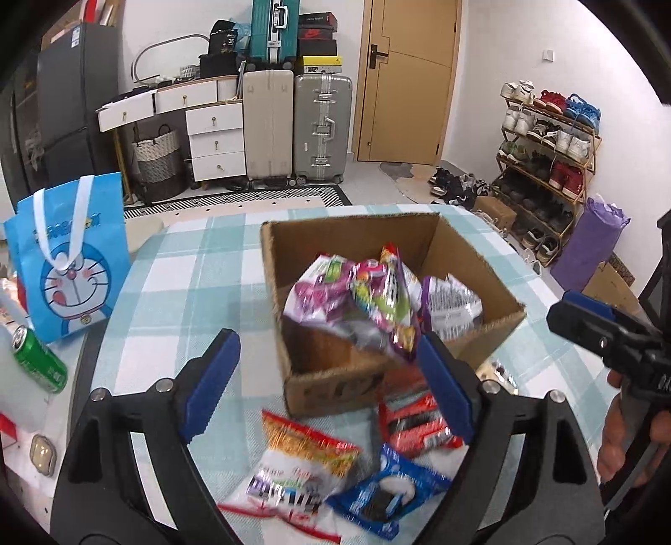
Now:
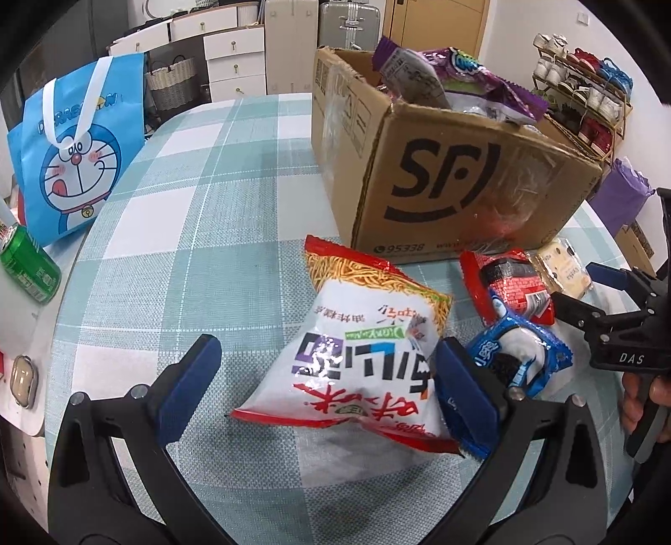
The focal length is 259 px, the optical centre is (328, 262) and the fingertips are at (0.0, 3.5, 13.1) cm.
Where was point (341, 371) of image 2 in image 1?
[268, 498]
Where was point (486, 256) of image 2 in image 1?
[394, 411]
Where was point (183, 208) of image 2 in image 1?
[171, 359]
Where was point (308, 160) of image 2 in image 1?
[266, 312]
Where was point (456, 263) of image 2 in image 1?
[376, 409]
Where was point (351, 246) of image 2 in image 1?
[288, 414]
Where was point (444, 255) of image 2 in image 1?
[367, 403]
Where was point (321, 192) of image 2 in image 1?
[275, 350]
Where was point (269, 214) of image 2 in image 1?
[235, 375]
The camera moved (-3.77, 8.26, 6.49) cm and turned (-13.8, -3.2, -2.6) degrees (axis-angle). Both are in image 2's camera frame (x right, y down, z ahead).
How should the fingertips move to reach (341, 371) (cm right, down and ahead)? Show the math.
Same point in image 1: (268, 498)
Lens distortion: too large to triangulate
Depth ≈ 7.8 cm
Right of the camera ≈ 0.4 cm
Down from the camera ≈ 3.5 cm
From the fingertips = (right, down, depth) - fingertips = (0.4, 3.5, 7.8) - (0.0, 3.5, 13.1) = (0.4, 0.0, -5.3) cm
Would closing now pinch that exact spot? no
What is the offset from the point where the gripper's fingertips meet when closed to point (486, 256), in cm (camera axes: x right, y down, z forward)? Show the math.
Same point in image 1: (394, 411)
Lens distortion: too large to triangulate
Depth ≈ 14.1 cm
Right of the camera ≈ 10.0 cm
Down from the camera ≈ -0.4 cm
From the fingertips = (right, down, depth) - fingertips = (10.0, -0.4, 14.1) - (0.0, 3.5, 13.1) = (10.0, -3.9, 1.0) cm
Would closing now pinch that exact spot? no
